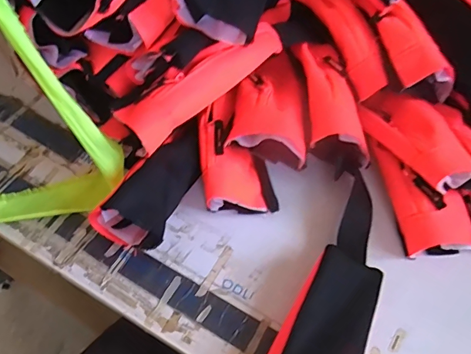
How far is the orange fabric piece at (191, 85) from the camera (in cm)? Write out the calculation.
Edges: (133, 133), (269, 25)
Physical span ≈ 21.2 cm
Apparent span = √((269 − 133)² + (133 − 25)²) = 174 px
Focal length ≈ 430 px
Distance = focal length × physical span ÷ apparent span = 430 × 21.2 ÷ 174 = 52.4 cm
